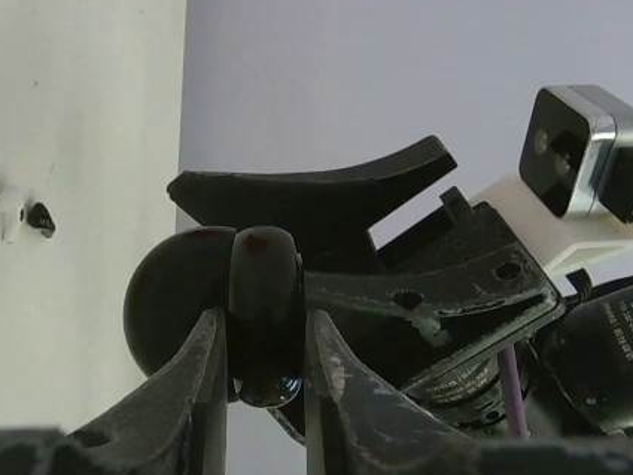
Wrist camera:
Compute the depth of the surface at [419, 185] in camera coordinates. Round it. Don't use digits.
twenty-six centimetres
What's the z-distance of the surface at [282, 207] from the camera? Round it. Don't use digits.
twenty-five centimetres
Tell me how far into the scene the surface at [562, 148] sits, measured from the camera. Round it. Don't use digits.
twenty-two centimetres
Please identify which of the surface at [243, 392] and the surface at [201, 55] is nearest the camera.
the surface at [243, 392]
